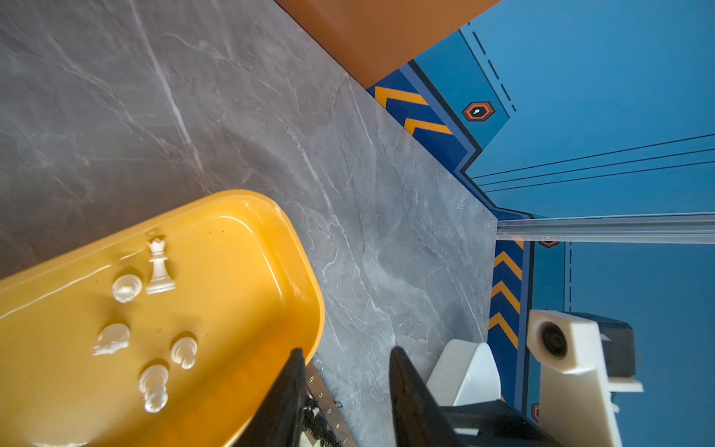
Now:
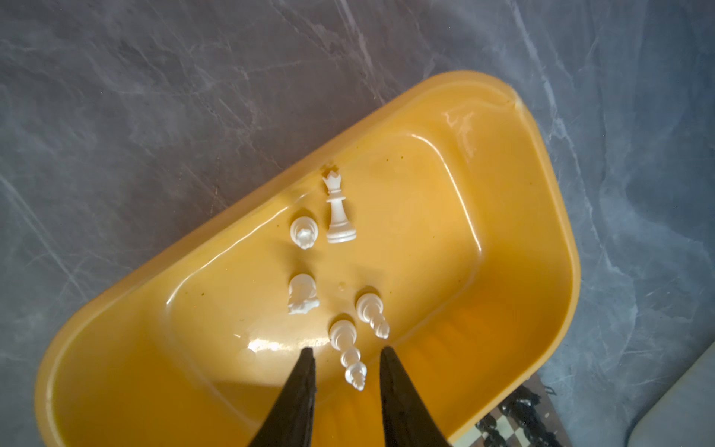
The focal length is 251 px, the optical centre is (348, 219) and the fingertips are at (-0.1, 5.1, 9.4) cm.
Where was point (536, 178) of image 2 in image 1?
[294, 249]
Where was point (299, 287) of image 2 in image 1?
[110, 334]
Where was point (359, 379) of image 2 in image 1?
[158, 404]
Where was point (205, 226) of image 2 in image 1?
[7, 279]
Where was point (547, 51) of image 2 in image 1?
[324, 177]
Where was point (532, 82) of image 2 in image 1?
[316, 193]
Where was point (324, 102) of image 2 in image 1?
[159, 188]
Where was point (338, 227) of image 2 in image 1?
[157, 280]
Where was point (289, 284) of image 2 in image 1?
[100, 333]
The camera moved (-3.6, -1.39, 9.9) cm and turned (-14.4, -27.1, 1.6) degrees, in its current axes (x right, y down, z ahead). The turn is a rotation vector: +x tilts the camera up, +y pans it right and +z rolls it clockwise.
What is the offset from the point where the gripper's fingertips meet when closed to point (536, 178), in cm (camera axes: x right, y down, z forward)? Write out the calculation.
Same point in image 1: (294, 249)
Lens distortion: small
With the camera's turn undone = (294, 249) rotated by (14.4, 27.1, -1.6) degrees = (416, 184)
Parallax in x = 416 - 536 = -120 px
Pixels from centre = 416 - 348 = 68 px
Depth = (focal length · move right - pixels from centre · move ahead) / parallax = (251 · (-3.6) - 68 · 9.9) / (-120) = (-903.6 - 673.2) / (-120) = -1576.8 / (-120) = 13.1 cm
Right of the camera ≈ 9.8 cm
Down from the camera ≈ -2.0 cm
Offset = (right, down, depth) - fingertips = (9.8, -2.0, 13.1) - (-0.1, 5.1, 9.4) = (9.9, -7.1, 3.7) cm
Would the fingertips close on that exact spot? no
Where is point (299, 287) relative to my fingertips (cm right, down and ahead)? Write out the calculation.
Same point in image 1: (110, 334)
Lens distortion: small, but non-square pixels can throw off triangulation
Estimated depth ≈ 16.0 cm
Right of the camera ≈ -3.1 cm
Down from the camera ≈ 4.1 cm
Offset = (right, down, depth) - fingertips = (-3.1, 4.1, 16.0) - (-0.1, 5.1, 9.4) = (-3.0, -1.0, 6.6) cm
Would the fingertips close on that exact spot? no
